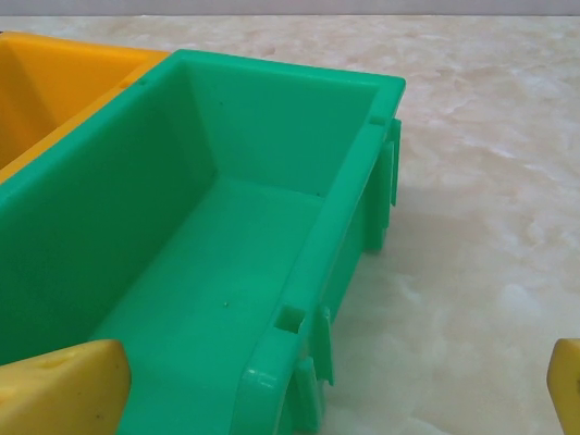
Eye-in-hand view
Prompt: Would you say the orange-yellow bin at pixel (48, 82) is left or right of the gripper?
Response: left

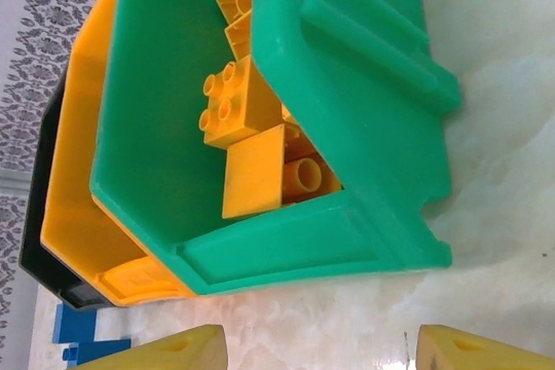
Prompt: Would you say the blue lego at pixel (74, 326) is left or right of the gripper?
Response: left

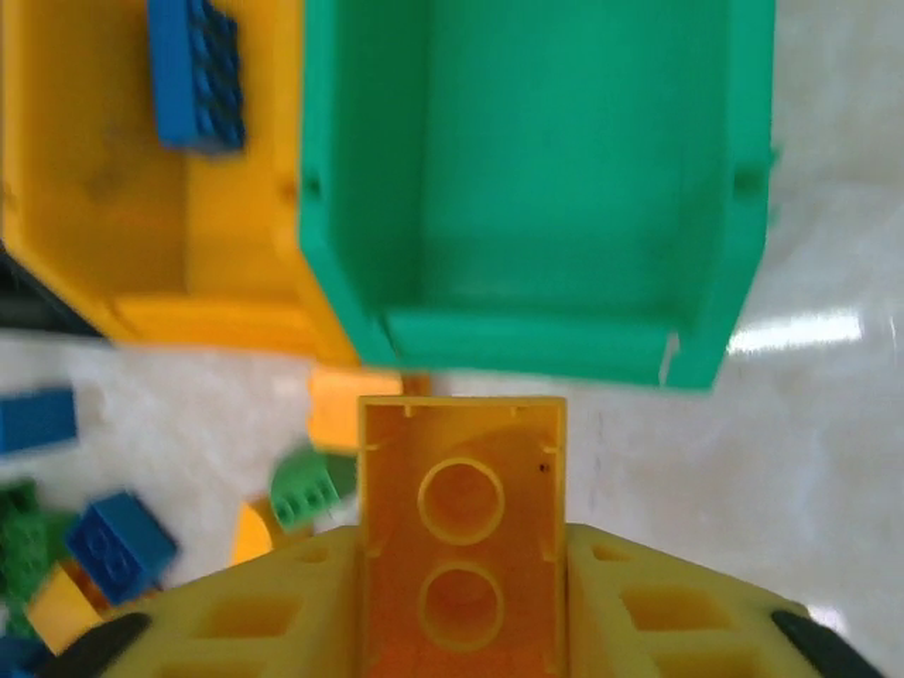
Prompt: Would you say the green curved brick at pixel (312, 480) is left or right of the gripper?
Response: left

